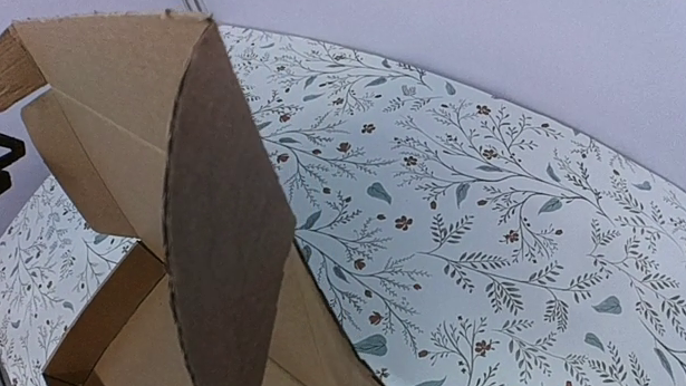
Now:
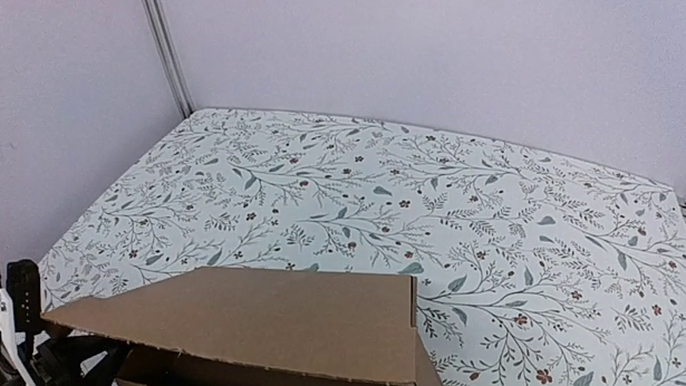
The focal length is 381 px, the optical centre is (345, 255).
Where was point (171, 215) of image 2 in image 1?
hidden
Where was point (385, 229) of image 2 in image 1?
[359, 263]
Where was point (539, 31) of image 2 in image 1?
out of view
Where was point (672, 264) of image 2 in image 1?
out of view
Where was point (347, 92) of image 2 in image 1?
[378, 23]
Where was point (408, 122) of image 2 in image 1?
[460, 77]
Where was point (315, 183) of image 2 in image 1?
[296, 160]
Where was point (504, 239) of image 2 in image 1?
[530, 326]
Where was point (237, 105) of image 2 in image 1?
[255, 24]
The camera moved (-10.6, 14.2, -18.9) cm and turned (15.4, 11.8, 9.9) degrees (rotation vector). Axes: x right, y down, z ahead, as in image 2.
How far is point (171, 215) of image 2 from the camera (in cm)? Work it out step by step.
Match in image 1: hidden, so can't triangulate
Depth ~ 60.7 cm
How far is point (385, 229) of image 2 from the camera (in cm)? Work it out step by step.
Match in image 1: (359, 263)
Lens distortion: small
With the camera's turn undone = (359, 263) rotated by (-15.4, -11.8, -9.9) degrees = (289, 374)
Disparity in y = 374 - 229 = 145 px
Pixels from centre = 374 - 255 = 119 px
Depth = (focal length * move down - pixels from centre * move ahead) / disparity = (381 * 14.2 - 119 * (-18.9)) / 145 = (5410.2 - (-2249.1)) / 145 = 7659.3 / 145 = 52.8 cm
